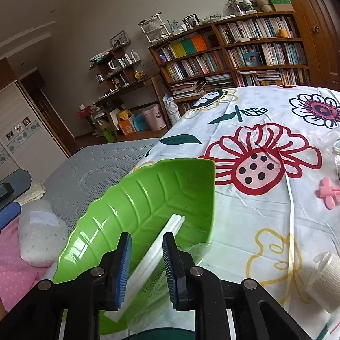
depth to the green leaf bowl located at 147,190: 25.3 centimeters
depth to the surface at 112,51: 196.4 centimeters
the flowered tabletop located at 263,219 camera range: 16.8 centimeters
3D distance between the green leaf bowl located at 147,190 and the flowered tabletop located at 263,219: 16.0 centimeters
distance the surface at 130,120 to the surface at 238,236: 275.7 centimeters
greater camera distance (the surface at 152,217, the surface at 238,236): the surface at 152,217
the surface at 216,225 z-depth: 18.8 centimeters
